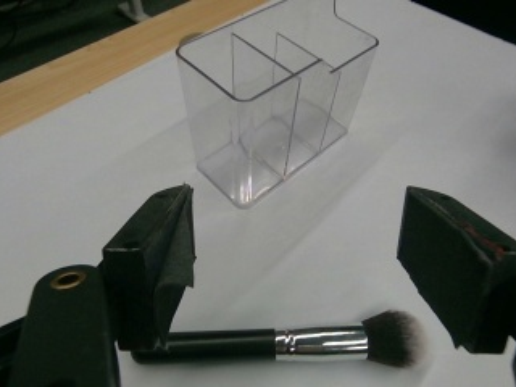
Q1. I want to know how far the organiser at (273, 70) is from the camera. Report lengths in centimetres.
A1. Looks like 21.1 cm.

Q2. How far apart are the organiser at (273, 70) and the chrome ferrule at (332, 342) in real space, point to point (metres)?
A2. They're about 0.160 m apart.

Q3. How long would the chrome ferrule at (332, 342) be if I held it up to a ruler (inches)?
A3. I'd guess 2.0 in.

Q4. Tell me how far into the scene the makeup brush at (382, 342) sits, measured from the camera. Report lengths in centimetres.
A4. The depth is 19.1 cm.

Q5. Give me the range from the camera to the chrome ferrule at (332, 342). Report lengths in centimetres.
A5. Roughly 19.1 cm.

